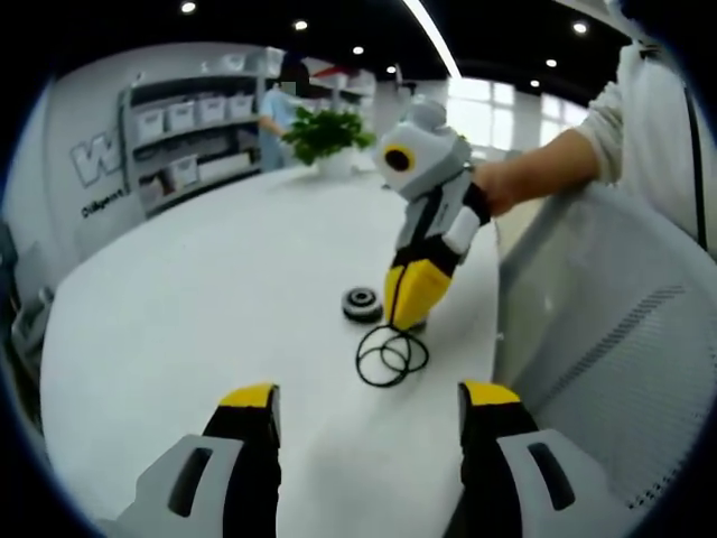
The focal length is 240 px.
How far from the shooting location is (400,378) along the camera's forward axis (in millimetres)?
187

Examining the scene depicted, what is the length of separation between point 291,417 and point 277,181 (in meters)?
1.005

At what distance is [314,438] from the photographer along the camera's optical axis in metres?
0.141

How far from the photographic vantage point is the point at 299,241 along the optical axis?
0.409 m

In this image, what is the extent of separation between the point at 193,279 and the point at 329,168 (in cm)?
69.8

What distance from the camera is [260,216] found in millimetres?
541

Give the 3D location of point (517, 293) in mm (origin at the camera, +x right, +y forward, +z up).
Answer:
(222, 296, -26)

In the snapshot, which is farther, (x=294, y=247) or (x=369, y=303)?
(x=294, y=247)

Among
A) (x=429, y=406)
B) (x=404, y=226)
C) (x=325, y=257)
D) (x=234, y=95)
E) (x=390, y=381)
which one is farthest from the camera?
(x=234, y=95)

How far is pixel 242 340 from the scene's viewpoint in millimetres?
219

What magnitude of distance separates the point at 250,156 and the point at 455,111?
13.849ft

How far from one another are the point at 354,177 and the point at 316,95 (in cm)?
324.1

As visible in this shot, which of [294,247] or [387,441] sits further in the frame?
[294,247]

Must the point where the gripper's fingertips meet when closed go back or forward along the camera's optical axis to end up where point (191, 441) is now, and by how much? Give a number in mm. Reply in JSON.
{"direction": "back", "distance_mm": 67}

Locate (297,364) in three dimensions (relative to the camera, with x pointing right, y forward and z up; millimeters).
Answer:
(-60, 198, -80)

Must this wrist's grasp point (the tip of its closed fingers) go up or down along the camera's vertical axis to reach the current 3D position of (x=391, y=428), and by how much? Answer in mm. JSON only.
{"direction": "down", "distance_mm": 55}

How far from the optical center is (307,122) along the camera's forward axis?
75.5 cm

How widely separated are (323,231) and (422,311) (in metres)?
0.329

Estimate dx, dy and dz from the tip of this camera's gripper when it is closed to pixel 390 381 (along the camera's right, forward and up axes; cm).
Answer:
(1.8, 6.9, -3.0)

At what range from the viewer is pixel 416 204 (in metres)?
0.223

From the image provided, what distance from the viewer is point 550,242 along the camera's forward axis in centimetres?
25.9

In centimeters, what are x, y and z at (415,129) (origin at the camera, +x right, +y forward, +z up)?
(4.1, 16.6, 11.9)

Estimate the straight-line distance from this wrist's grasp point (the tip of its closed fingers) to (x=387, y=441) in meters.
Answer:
0.067

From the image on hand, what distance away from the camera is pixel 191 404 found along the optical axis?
148 mm

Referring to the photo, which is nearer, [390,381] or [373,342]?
[390,381]

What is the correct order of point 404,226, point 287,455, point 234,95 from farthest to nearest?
point 234,95
point 404,226
point 287,455

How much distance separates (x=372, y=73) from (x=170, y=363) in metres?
5.517
